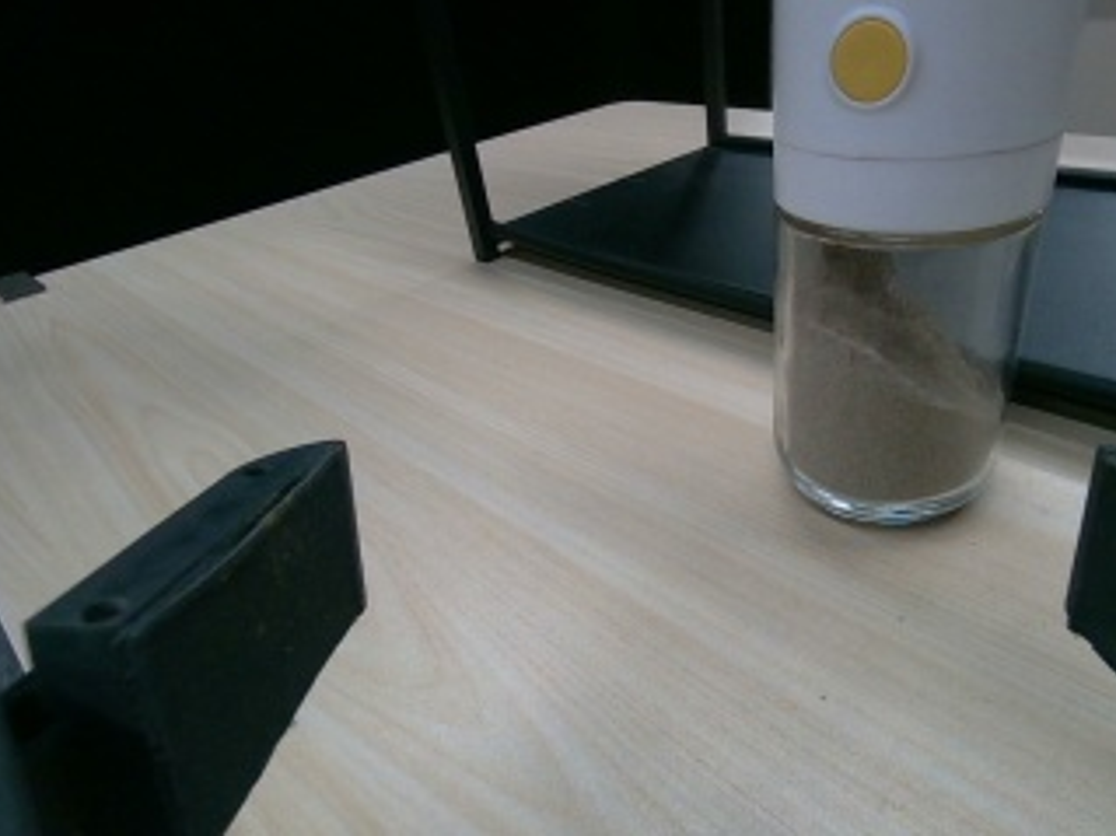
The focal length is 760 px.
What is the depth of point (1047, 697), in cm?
14.7
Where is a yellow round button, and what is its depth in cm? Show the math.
Location: (872, 54)
Opposite edges: (834, 61), (907, 61)
Apparent span = 907 - 834 = 73 px
Real span ≈ 1.3 cm
Depth = focal length · real span / apparent span = 760 · 1.3 / 73 = 13.5 cm
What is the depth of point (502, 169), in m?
0.51
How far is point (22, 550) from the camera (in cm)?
20.8
